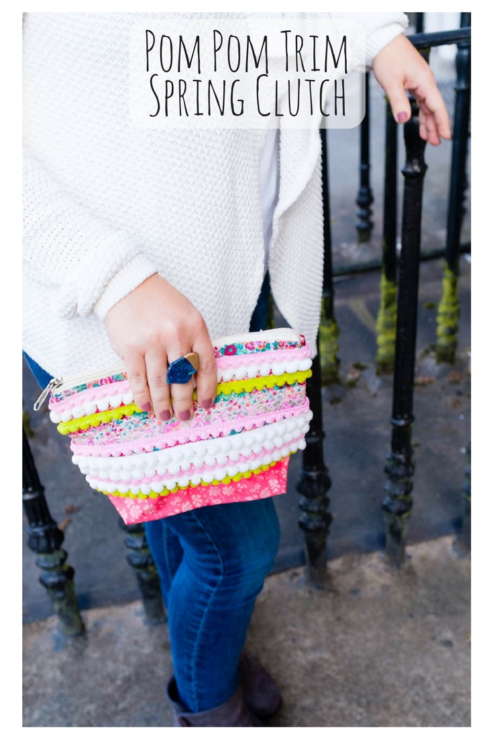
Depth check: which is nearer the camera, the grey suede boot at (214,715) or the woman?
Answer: the woman
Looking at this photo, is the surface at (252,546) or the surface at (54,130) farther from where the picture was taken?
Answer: the surface at (252,546)
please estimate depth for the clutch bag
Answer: 113.0cm
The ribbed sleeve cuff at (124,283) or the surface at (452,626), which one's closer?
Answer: the ribbed sleeve cuff at (124,283)
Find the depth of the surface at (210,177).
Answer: 111.1cm
